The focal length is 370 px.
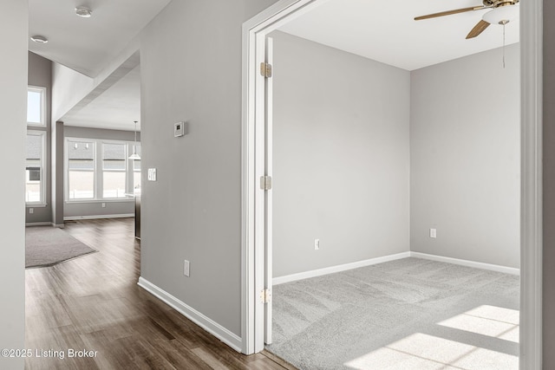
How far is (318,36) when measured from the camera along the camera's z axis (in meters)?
4.31

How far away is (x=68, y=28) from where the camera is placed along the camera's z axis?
396 cm

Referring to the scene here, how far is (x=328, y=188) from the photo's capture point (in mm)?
4586

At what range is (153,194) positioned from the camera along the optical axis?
3715mm

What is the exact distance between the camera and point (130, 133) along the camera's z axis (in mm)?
11609

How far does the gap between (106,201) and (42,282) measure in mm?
7602

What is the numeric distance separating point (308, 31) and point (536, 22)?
332 cm

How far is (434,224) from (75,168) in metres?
9.70

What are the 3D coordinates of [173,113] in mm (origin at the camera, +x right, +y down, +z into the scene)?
(-925, -637, 3312)

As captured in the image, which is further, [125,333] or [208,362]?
[125,333]

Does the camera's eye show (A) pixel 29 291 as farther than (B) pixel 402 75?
No

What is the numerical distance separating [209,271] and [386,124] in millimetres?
3532

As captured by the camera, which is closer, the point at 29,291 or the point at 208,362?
the point at 208,362

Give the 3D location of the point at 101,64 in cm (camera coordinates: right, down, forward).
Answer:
(-242, -165, 513)

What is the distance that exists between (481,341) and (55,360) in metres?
2.77

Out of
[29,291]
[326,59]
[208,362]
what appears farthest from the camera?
[326,59]

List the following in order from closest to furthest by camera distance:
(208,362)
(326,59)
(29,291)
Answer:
(208,362)
(29,291)
(326,59)

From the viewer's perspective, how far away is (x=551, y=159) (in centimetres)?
108

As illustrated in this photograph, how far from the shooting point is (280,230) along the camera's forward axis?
13.5 feet

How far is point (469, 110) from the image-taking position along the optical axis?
16.1 feet

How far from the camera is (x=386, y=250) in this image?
525 centimetres

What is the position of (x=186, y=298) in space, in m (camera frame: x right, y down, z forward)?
(-0.74, 0.93, 3.06)

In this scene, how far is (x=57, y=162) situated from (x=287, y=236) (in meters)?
7.56
